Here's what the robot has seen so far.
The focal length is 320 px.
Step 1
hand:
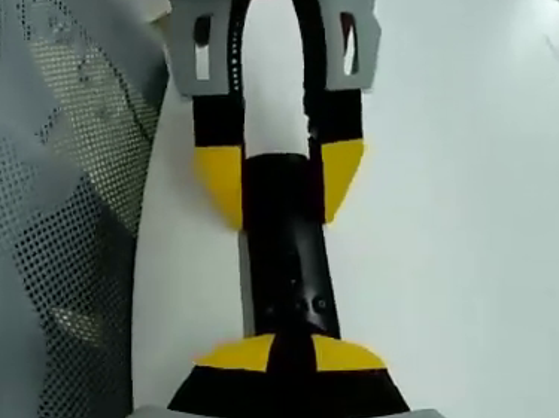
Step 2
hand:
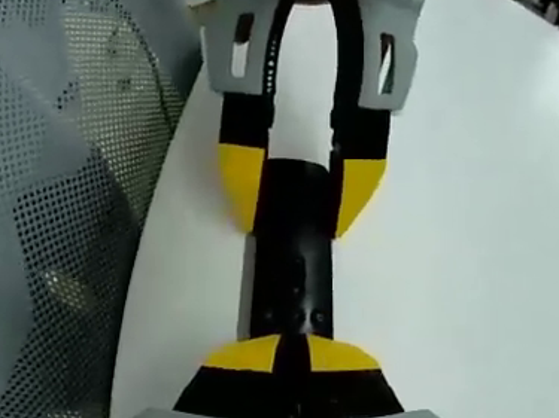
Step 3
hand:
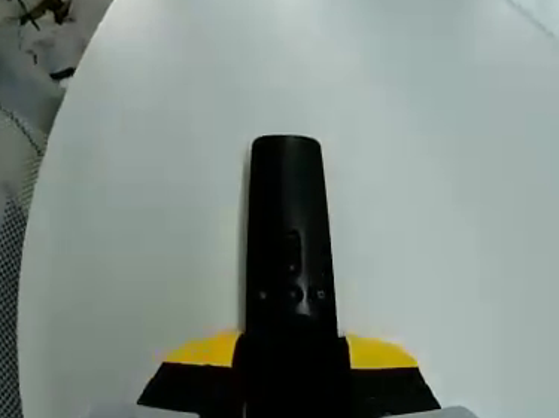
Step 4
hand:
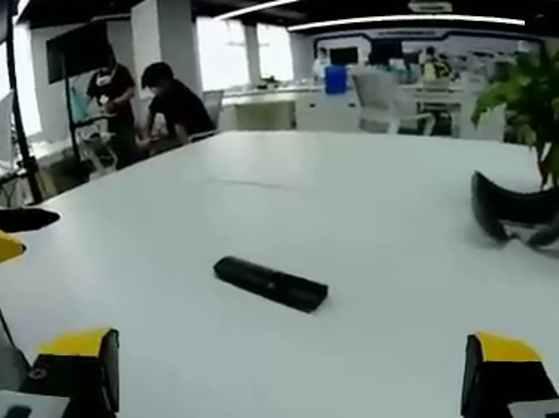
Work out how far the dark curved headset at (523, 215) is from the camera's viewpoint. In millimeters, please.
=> 370
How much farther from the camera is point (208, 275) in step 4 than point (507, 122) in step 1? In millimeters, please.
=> 178
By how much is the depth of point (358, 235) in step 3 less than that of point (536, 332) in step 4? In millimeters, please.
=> 67
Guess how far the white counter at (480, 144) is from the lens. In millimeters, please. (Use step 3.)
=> 172
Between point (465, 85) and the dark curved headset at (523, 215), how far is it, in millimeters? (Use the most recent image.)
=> 2903
